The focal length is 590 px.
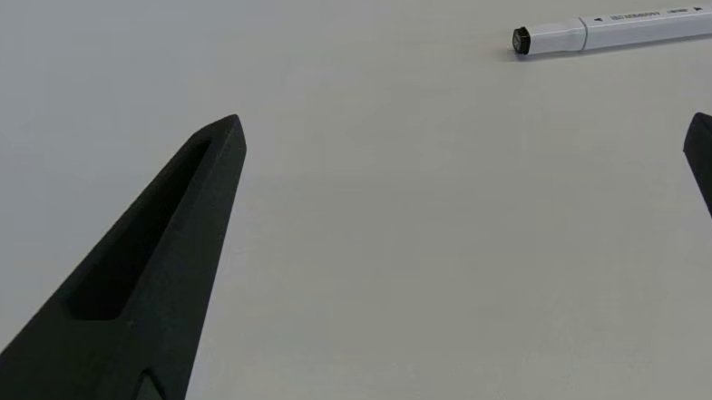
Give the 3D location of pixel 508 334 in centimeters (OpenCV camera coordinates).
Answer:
(5.0, 4.4, 18.9)

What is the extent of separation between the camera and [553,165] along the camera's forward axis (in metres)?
0.240

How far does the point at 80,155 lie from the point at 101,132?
15mm

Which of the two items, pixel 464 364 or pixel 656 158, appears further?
pixel 656 158

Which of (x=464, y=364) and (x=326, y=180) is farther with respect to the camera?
(x=326, y=180)

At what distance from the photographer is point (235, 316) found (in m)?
0.203

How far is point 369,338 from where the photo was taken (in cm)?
19.2

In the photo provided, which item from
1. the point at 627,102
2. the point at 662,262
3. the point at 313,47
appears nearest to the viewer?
the point at 662,262

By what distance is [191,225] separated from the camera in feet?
0.310

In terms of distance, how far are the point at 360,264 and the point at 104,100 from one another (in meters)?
0.161

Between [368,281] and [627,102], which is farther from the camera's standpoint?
[627,102]

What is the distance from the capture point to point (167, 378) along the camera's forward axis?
3.36 inches

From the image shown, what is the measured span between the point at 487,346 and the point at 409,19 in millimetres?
207

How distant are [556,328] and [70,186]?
0.197 meters

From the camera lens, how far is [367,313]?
19.9 cm

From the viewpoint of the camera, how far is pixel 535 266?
8.09 inches

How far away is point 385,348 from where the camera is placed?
189mm

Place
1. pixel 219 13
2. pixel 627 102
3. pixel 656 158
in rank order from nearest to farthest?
pixel 656 158, pixel 627 102, pixel 219 13

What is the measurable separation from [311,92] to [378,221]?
0.295 ft

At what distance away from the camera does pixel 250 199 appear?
239 millimetres

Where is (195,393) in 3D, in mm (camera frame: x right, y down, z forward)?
(-47, 57, 186)

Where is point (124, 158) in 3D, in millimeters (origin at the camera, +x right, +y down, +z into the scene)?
(-97, -18, 261)
